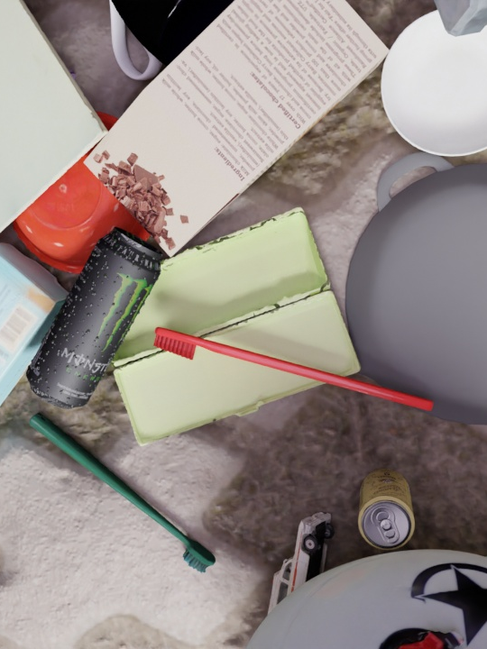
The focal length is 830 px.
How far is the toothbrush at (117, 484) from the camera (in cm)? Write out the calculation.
Opposite edges: (34, 414), (209, 566)
True size across the view: about 18.8 cm
Apparent size = sqrt((209 - 34)^2 + (566 - 414)^2) = 232 px
Depth = focal length * true size / apparent size = 830 * 18.8 / 232 = 67.3 cm
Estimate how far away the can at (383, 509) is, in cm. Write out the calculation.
Opposite edges: (386, 469), (386, 550)
True size across the view: about 5.9 cm
Apparent size = 550 - 469 = 81 px
Depth = focal length * true size / apparent size = 830 * 5.9 / 81 = 60.5 cm
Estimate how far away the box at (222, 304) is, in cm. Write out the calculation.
Opposite edges: (112, 372), (332, 289)
True size across the view: about 18.2 cm
Apparent size = sqrt((332 - 112)^2 + (372 - 289)^2) = 235 px
Depth = focal length * true size / apparent size = 830 * 18.2 / 235 = 64.3 cm
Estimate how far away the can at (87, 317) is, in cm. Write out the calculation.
Opposite edges: (139, 238), (48, 402)
True size across the view: about 14.1 cm
Apparent size = sqrt((139 - 48)^2 + (402 - 238)^2) = 188 px
Depth = focal length * true size / apparent size = 830 * 14.1 / 188 = 62.2 cm
